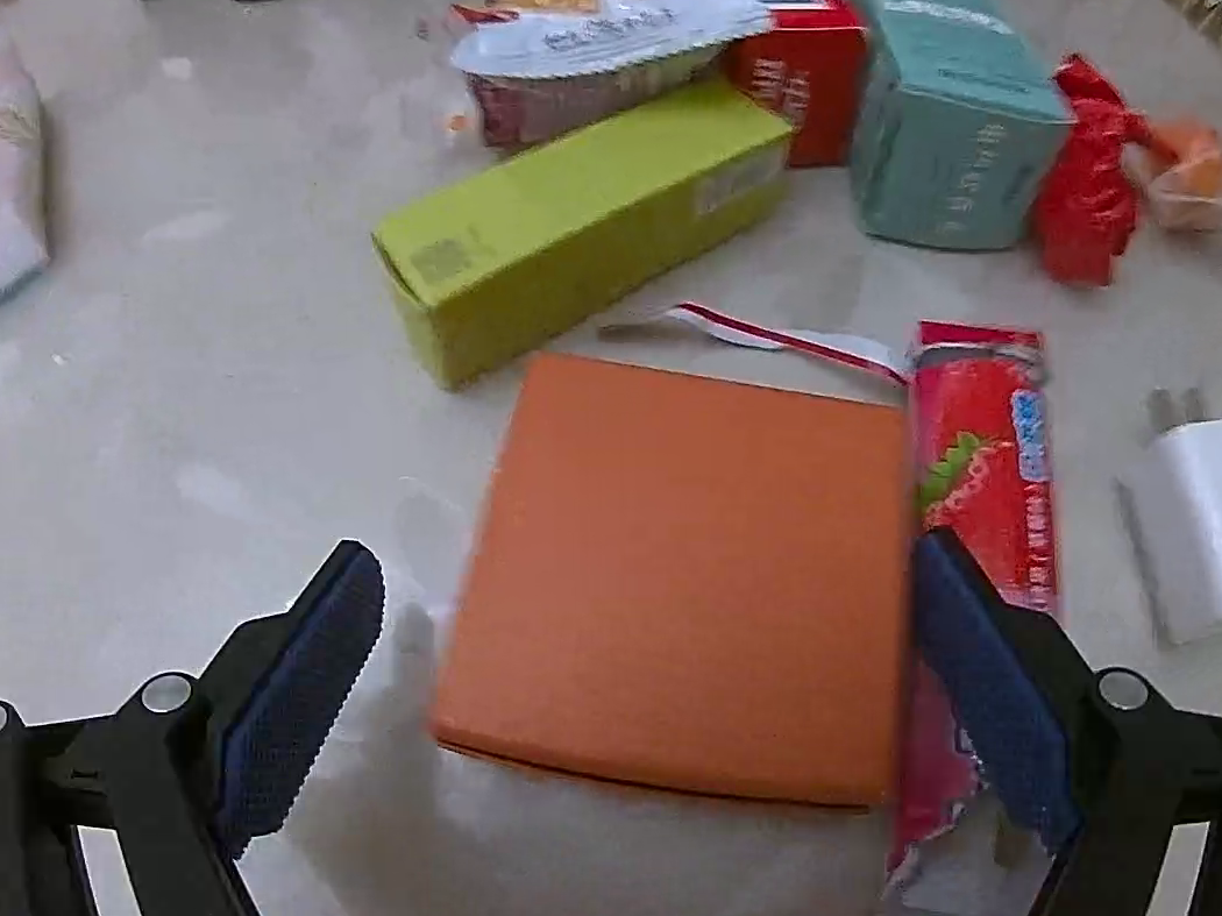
Q: If something struck the white charger on its right as seen in the photo, would the white charger move toward the edge or the middle of the frame?
A: the middle
Q: One statement says the white charger is right of the image centre; another says it is left. Which should be rejected, the first or the second?
A: the second
